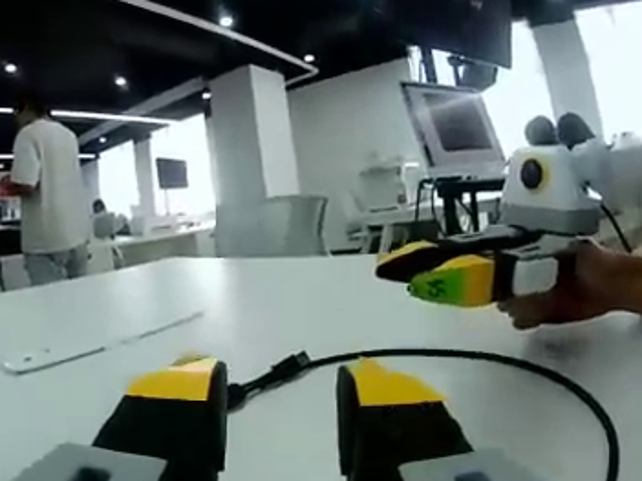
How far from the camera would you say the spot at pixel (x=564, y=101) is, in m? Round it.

Estimated at 3.67 meters.

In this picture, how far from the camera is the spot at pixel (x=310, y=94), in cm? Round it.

Approximately 498 centimeters.

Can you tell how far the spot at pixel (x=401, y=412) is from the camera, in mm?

85 millimeters.

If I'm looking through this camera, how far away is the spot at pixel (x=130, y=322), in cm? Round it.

That's 50 centimeters.

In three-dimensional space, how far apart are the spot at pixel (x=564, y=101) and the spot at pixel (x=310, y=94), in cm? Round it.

About 334 centimeters apart.

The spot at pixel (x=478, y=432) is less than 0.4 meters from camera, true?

Yep.

